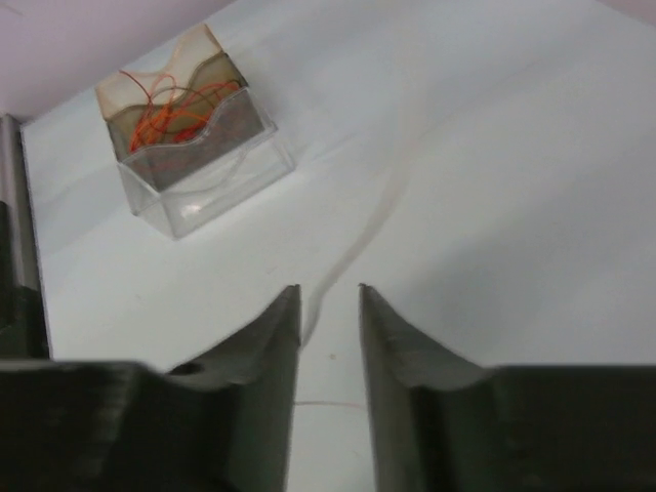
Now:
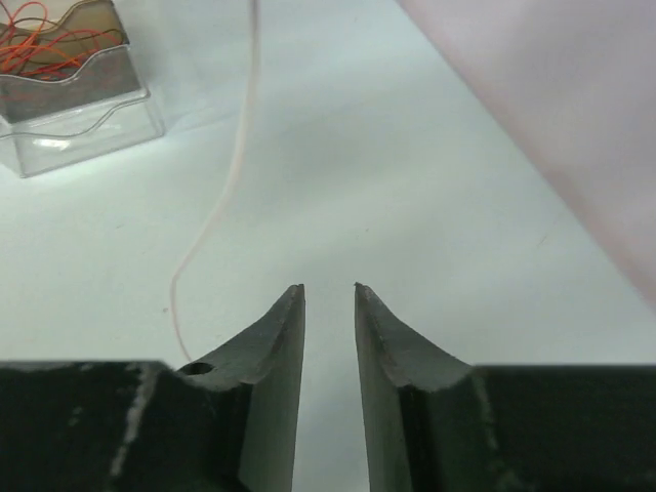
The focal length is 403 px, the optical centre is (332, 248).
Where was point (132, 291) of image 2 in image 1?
hidden
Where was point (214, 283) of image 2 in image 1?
hidden
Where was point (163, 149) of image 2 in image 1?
[297, 182]
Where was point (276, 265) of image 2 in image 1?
[448, 287]
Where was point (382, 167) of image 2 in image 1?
[553, 145]
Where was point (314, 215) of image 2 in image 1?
[480, 219]
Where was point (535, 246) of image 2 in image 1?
out of view
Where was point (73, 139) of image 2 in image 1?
[212, 193]
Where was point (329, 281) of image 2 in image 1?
[521, 296]
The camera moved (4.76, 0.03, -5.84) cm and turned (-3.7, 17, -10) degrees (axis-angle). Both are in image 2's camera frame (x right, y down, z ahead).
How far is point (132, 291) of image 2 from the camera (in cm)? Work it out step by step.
In image 1: hidden, so can't triangulate
Depth by eye: about 38.3 cm
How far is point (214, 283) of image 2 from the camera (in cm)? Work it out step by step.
In image 1: hidden, so can't triangulate
Depth by eye: about 39.4 cm
